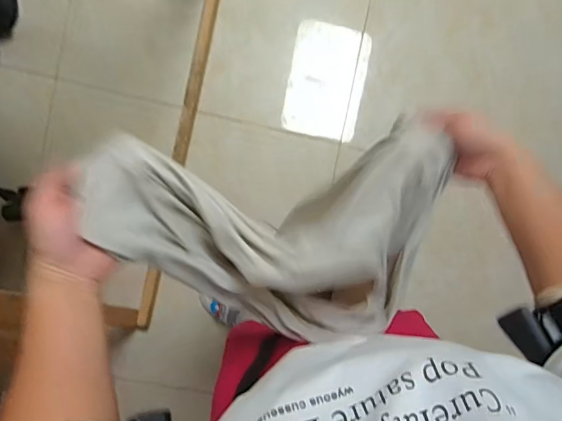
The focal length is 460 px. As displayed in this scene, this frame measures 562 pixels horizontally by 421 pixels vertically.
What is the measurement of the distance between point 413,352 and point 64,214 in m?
0.325

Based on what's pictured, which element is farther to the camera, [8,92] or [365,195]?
[8,92]

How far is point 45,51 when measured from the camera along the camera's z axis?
1.373 m

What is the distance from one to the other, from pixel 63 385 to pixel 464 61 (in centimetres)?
132.7

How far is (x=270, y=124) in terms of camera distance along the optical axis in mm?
1396

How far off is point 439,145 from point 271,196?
0.925 metres

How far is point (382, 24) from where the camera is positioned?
1382mm

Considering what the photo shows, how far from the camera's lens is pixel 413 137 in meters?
0.477

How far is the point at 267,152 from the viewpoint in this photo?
1.394 meters

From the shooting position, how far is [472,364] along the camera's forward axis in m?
0.268

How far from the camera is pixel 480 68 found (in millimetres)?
1377

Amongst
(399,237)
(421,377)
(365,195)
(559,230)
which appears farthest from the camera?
(399,237)

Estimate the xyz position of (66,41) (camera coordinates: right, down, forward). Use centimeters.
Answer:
(-56.8, -45.2, 137.6)

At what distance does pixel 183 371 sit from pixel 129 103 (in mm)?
785

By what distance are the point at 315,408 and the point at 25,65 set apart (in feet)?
4.590

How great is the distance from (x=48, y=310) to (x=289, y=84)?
1121mm

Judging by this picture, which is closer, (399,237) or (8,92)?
(399,237)

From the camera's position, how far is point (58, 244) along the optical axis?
1.402 ft

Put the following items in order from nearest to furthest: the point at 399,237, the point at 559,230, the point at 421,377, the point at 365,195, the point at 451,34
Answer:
the point at 421,377 → the point at 559,230 → the point at 365,195 → the point at 399,237 → the point at 451,34

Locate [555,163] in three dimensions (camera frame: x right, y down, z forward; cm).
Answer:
(89.3, -15.2, 138.9)

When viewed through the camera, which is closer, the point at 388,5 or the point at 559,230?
the point at 559,230

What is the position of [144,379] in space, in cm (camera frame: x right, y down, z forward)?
(-37.8, 48.8, 133.3)

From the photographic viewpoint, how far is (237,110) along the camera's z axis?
1.386m
